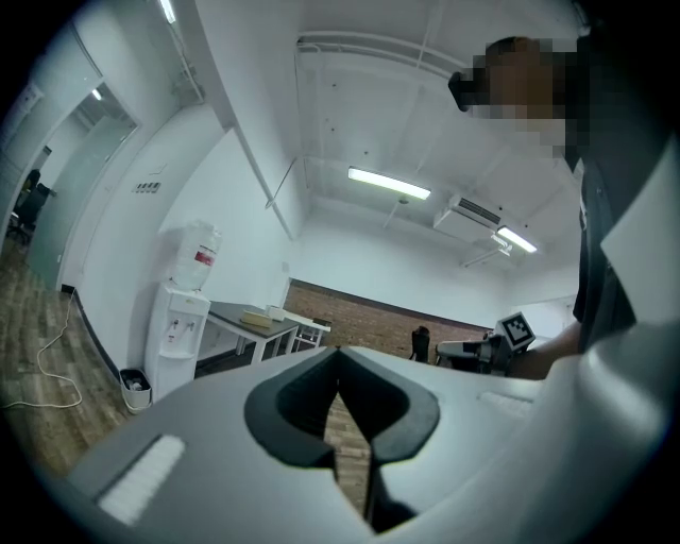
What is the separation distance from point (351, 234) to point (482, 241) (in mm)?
2912

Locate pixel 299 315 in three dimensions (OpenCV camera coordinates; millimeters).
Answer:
(-726, 807, 3000)

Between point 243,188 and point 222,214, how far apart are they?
0.36 m

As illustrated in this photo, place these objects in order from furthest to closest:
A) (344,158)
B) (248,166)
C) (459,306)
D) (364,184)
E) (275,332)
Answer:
1. (459,306)
2. (364,184)
3. (344,158)
4. (248,166)
5. (275,332)

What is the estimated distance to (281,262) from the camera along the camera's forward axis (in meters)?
2.83

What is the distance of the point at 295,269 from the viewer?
3.06m

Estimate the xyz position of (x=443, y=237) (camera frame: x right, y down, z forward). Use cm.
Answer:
(229.2, -77.1, 304.0)

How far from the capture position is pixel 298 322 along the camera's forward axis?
6.638 feet

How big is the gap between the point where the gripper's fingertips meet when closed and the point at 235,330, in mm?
1135

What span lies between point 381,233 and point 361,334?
2.10 metres

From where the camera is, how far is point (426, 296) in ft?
9.88

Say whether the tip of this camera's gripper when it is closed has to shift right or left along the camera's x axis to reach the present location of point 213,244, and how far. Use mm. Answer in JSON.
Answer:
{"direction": "left", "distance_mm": 809}

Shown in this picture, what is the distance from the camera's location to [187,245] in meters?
0.75

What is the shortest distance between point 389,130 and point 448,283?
3.10 m

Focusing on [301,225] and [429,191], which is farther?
[301,225]

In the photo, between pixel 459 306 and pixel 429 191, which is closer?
pixel 429 191

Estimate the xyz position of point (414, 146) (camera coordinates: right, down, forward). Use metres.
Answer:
(1.086, -1.773, 1.761)

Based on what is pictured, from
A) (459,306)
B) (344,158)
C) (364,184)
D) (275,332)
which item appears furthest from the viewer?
(459,306)

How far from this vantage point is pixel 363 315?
9.931 ft

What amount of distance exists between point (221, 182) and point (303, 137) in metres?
1.56

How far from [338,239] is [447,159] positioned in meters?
2.34

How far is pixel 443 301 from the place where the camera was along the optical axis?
9.843 feet

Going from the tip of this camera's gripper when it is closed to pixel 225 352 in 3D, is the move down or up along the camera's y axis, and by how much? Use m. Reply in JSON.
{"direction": "down", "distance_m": 0.941}

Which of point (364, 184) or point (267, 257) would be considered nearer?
point (267, 257)

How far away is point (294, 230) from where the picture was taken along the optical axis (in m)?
2.90

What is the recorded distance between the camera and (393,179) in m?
1.87

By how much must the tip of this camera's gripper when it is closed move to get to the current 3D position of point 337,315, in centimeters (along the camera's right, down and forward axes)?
(0.3, 74.9, 290.7)
